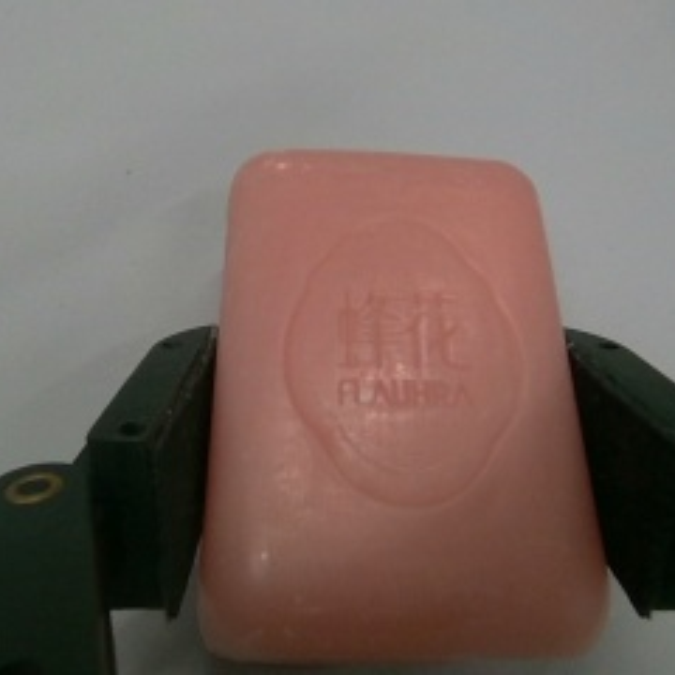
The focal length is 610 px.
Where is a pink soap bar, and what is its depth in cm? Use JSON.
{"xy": [403, 532], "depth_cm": 7.2}
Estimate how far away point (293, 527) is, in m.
0.07
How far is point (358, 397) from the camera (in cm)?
7.6
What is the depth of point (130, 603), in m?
0.07
